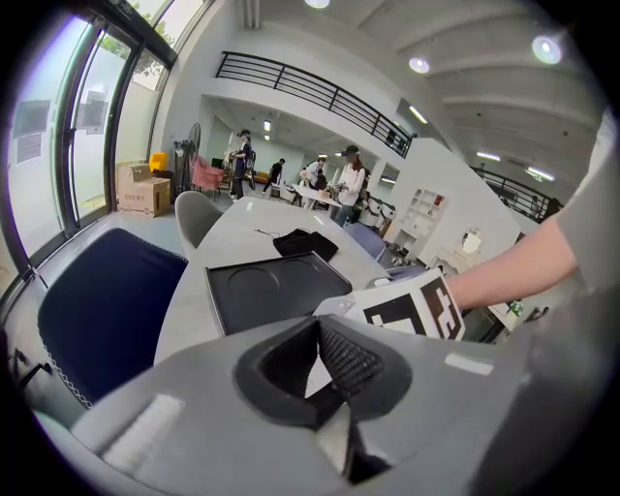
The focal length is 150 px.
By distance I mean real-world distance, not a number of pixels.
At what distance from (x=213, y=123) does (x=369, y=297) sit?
16.551ft

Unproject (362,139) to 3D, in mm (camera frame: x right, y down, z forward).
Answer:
(1271, -2688, 3119)

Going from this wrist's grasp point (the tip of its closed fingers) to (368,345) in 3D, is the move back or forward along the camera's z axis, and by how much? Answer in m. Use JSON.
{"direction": "back", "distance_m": 0.049}

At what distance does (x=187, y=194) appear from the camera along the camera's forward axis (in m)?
0.511

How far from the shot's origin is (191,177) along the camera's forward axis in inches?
83.03

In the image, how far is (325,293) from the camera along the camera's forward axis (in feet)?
0.855

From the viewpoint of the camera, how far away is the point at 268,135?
405.0cm

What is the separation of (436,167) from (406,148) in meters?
1.246

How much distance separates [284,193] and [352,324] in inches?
90.52

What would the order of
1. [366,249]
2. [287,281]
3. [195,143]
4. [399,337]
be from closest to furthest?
[399,337] → [287,281] → [366,249] → [195,143]

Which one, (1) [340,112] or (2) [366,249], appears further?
(1) [340,112]

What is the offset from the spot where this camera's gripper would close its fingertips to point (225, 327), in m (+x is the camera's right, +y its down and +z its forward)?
(-0.110, 0.043, 0.034)

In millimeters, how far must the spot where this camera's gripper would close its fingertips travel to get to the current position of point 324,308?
96

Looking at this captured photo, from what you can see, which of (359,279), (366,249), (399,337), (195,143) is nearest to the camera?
(399,337)

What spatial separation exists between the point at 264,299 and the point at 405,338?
193 mm

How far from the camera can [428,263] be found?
2.817 m

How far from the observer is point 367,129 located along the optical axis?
3.049 m

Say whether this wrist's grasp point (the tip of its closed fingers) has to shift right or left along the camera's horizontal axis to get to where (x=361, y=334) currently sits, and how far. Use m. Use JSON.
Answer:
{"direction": "right", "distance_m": 0.019}

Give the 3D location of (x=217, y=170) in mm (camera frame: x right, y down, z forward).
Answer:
(-1820, -1441, 2335)

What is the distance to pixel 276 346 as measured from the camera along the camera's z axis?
0.207 feet

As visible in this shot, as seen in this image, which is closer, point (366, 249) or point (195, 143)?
point (366, 249)

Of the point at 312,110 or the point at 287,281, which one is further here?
the point at 312,110

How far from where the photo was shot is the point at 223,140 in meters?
3.595

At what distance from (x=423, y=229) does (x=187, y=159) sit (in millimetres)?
5001

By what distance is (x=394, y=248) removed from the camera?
3.339m

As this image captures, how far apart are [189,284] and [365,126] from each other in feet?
14.741

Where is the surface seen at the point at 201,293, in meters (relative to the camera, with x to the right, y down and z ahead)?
(-0.218, 0.093, 0.241)
